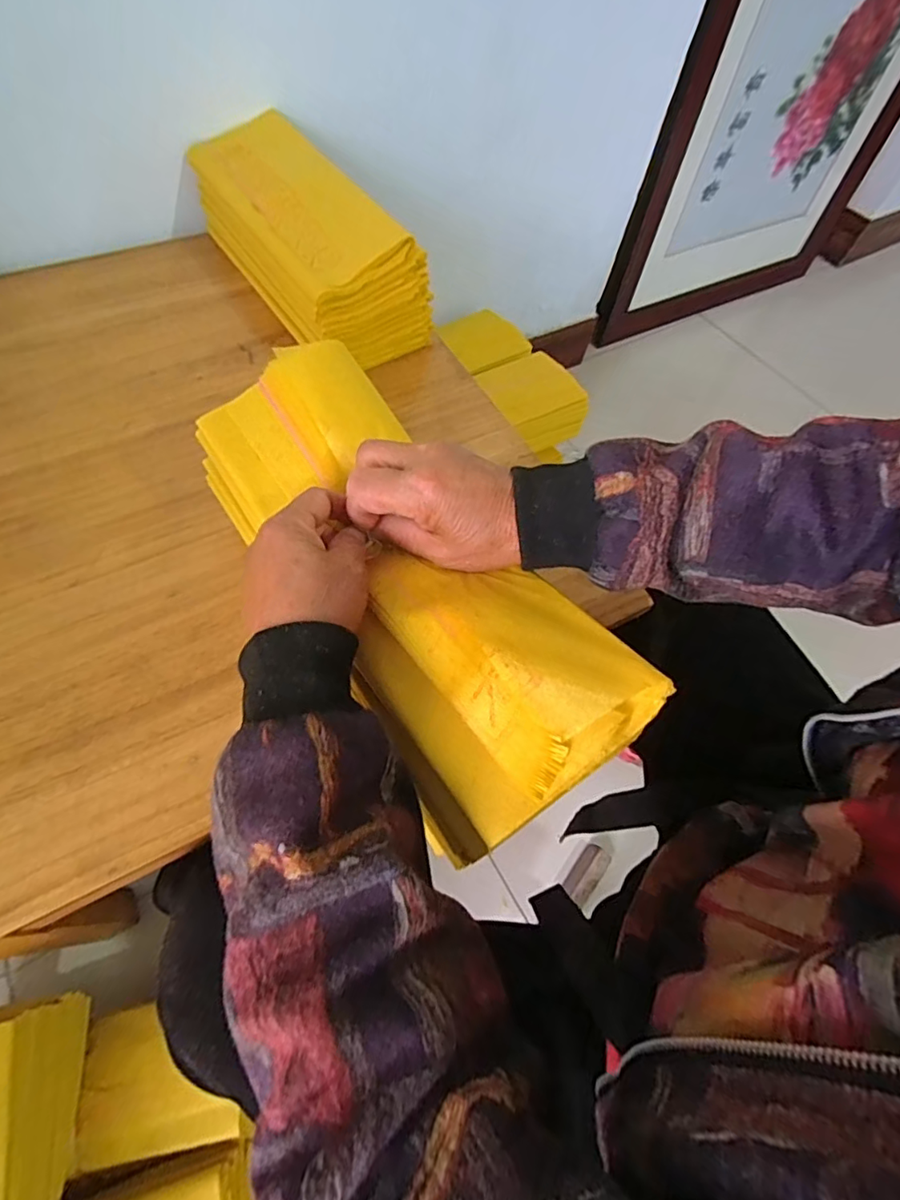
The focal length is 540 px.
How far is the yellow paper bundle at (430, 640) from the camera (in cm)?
31.3
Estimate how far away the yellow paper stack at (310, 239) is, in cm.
58.0
